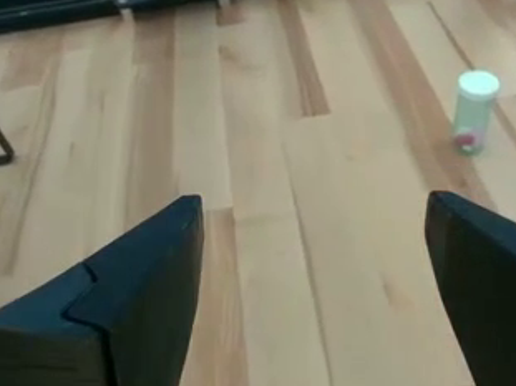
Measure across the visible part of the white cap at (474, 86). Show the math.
Physical size ≈ 2.7 cm
Edge pixels: (458, 86), (500, 86)
Size in the image = 500 - 458 = 42 px
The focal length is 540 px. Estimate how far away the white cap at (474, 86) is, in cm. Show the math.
Distance = focal length * physical size / size in the image = 540 * 2.7 / 42 = 34.7 cm
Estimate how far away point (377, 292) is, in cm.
32.9
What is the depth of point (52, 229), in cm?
39.3
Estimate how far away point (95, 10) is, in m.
0.599
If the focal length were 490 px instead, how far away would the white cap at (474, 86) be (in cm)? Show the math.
Distance = focal length * physical size / size in the image = 490 * 2.7 / 42 = 31.5 cm
